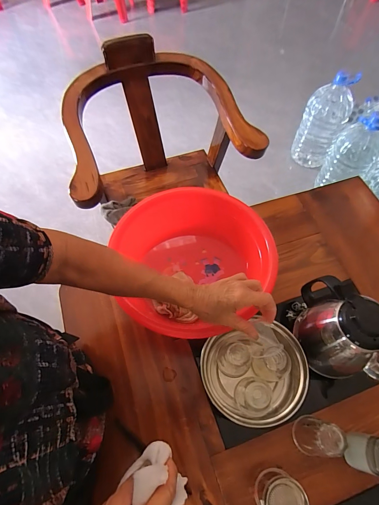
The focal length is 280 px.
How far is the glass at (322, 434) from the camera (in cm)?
42.4
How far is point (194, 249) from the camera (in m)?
0.494
